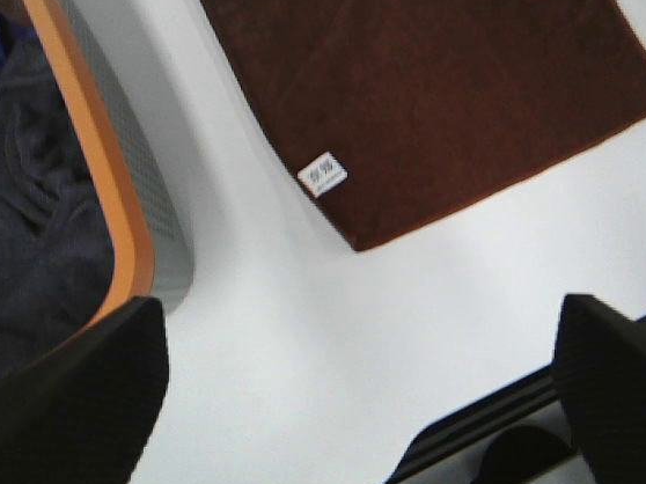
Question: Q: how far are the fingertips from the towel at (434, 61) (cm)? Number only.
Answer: 39.8

